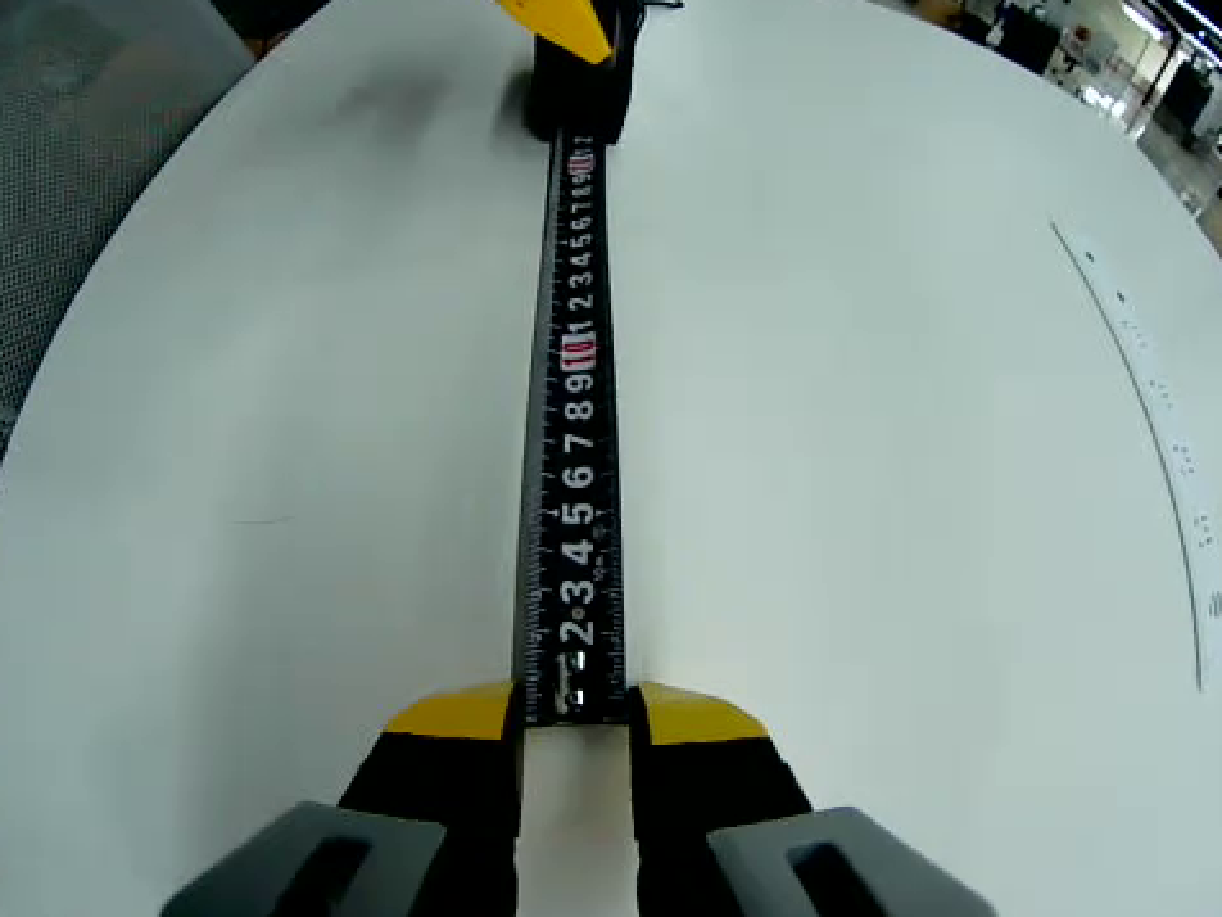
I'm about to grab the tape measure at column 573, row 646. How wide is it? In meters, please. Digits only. 0.023
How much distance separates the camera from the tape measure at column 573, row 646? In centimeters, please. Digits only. 11.7
